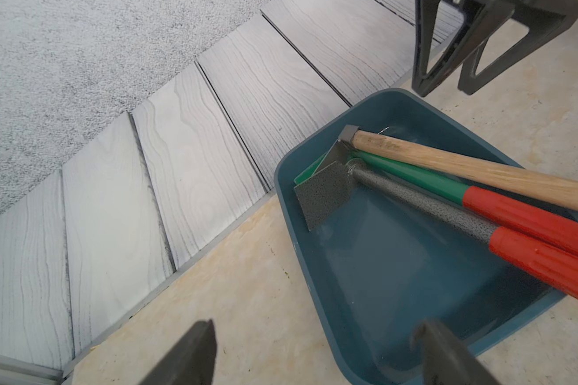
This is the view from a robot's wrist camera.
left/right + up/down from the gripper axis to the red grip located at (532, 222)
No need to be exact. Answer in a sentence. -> The gripper should go 18 cm to the right and 6 cm down.
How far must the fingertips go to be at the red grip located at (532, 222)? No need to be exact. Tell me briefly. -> My estimate: 22 cm.
